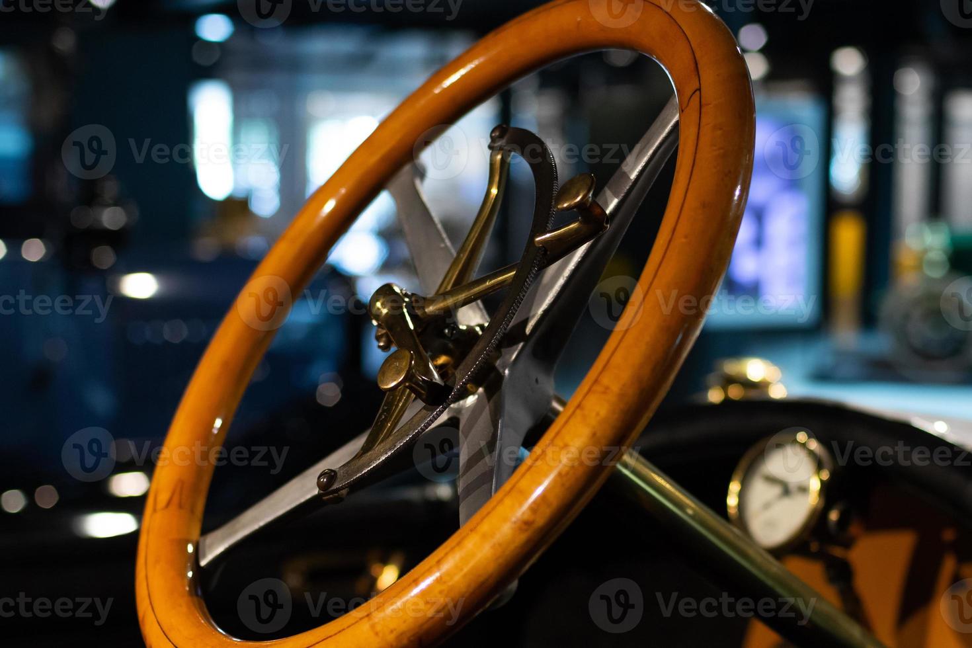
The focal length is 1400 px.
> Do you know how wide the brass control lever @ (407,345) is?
Around 2.7 centimeters
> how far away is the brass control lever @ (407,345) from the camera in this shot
Around 73.9 centimeters
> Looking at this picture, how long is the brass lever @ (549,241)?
Around 10.8 centimeters
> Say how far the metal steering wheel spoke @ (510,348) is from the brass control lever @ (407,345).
Around 5.5 centimeters
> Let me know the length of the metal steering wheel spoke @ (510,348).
Around 35.2 centimeters
